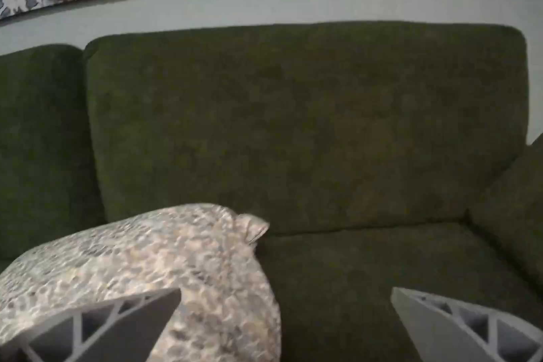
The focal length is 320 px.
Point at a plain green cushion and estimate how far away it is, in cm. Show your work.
Position in the image: (335, 125)
Endpoints: (304, 25), (314, 230)
Span in the image = sqrt((314 - 304)**2 + (230 - 25)**2) = 205 px
Physical span ~ 43.2 cm
Distance = focal length * physical span / span in the image = 320 * 43.2 / 205 = 67.4 cm
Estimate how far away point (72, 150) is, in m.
0.631
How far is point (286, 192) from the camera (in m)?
0.675
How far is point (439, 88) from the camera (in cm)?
65.1
